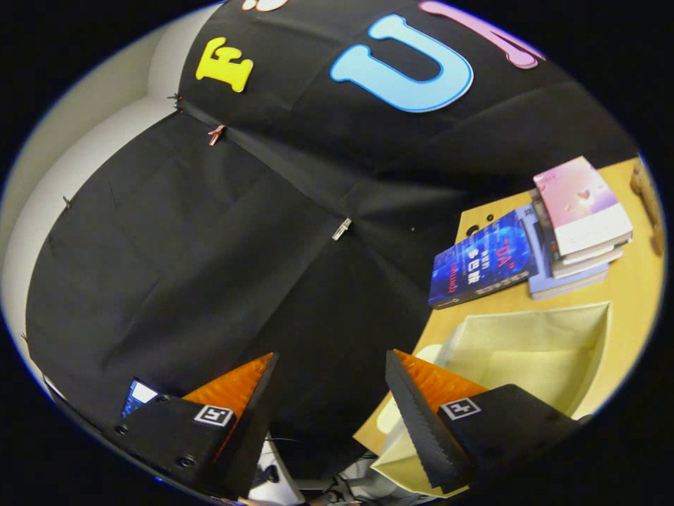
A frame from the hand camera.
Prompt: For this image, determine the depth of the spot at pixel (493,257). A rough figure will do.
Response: Looks like 38 centimetres.

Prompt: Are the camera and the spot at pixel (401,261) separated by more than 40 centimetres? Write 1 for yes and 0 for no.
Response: 1

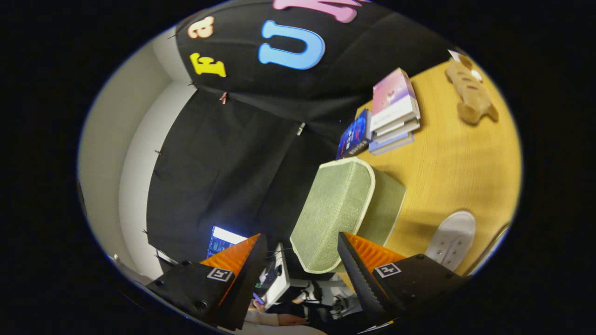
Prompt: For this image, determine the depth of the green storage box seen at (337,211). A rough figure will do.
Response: Looks like 26 centimetres.

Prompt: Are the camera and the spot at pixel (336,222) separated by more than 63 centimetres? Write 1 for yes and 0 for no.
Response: 0

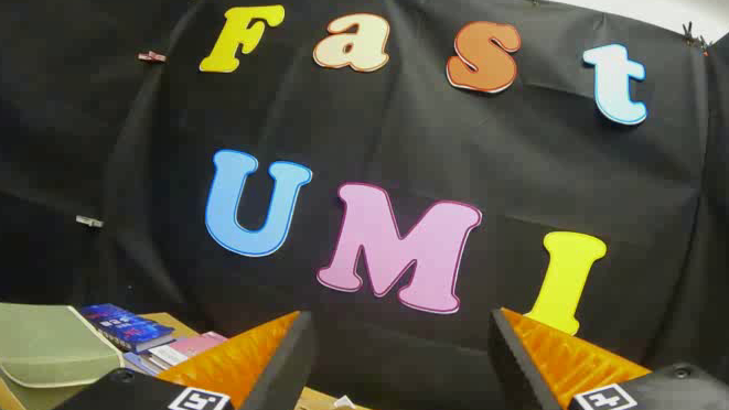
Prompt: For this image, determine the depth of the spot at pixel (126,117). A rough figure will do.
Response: Looks like 115 centimetres.

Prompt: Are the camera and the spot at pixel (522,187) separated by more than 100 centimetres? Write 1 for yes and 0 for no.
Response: 0

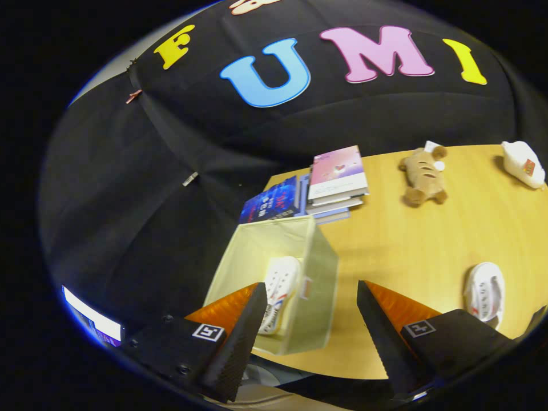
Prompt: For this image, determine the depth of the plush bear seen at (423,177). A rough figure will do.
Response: Looks like 36 centimetres.

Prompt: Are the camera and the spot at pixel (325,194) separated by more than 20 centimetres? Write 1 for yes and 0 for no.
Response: 1

